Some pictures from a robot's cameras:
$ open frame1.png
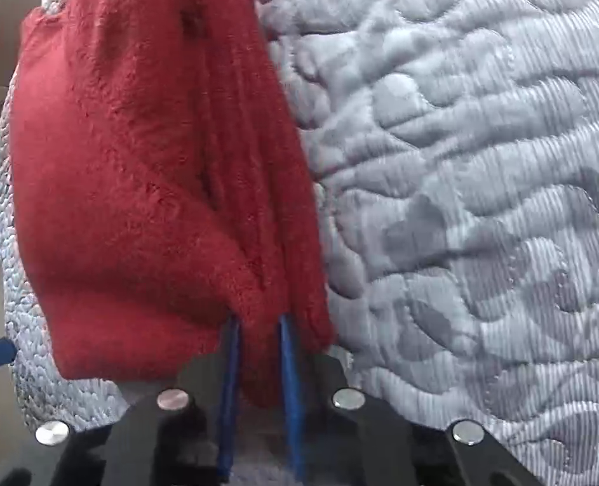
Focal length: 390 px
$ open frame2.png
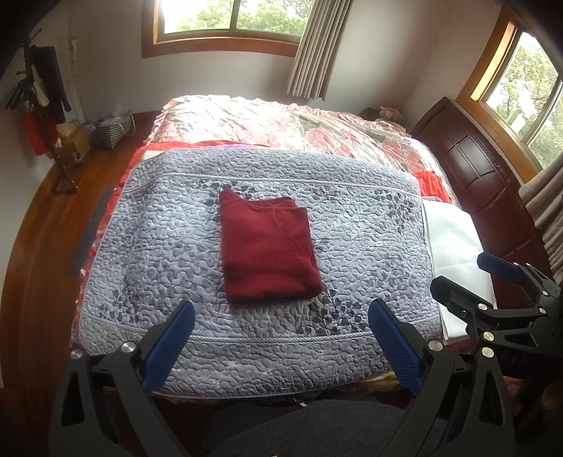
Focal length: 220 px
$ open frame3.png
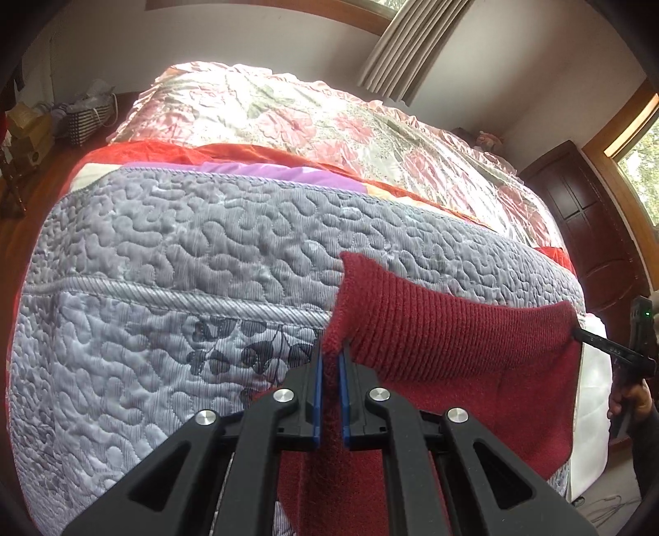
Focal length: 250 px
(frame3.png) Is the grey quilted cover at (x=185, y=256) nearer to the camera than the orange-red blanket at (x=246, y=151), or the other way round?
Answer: the grey quilted cover
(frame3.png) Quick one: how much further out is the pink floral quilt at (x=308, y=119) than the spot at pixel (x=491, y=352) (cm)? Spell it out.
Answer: fifty-three centimetres
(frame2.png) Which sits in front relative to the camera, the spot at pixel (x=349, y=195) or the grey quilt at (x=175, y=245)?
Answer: the grey quilt at (x=175, y=245)
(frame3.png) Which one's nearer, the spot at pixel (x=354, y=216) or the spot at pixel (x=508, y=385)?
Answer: the spot at pixel (x=508, y=385)
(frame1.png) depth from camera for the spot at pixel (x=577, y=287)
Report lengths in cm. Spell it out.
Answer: nine centimetres
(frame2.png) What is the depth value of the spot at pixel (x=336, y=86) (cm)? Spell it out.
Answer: one hundred sixty-one centimetres
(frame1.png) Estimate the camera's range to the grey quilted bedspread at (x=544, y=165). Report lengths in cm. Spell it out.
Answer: ten centimetres
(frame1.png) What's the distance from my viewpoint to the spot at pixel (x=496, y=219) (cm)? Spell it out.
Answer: ten centimetres
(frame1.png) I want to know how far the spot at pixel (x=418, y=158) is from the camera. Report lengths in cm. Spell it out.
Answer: twelve centimetres
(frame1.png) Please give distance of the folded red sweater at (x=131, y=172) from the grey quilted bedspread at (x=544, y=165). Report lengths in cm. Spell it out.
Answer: fourteen centimetres
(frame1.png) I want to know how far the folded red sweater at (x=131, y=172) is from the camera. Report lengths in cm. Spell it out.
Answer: thirteen centimetres
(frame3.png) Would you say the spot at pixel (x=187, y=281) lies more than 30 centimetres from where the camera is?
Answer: no
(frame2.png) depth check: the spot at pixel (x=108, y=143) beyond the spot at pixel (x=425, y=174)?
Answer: yes
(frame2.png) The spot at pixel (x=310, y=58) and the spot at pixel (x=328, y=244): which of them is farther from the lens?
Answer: the spot at pixel (x=310, y=58)
